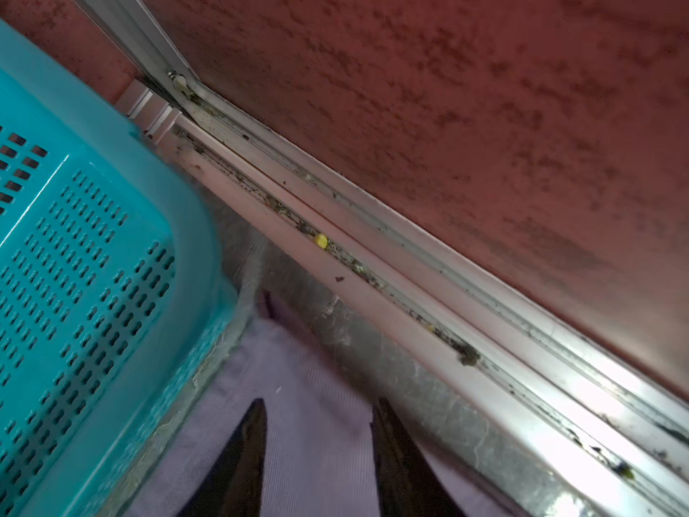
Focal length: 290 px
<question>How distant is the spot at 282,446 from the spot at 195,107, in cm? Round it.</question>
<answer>Approximately 28 centimeters</answer>
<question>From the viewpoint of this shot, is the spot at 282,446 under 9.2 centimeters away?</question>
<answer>No</answer>
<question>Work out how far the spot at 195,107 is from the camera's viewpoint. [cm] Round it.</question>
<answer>Approximately 27 centimeters</answer>
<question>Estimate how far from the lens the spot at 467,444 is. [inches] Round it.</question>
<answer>Approximately 6 inches</answer>
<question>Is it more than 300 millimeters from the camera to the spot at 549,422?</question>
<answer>No</answer>
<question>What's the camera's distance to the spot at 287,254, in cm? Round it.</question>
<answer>Approximately 20 centimeters</answer>
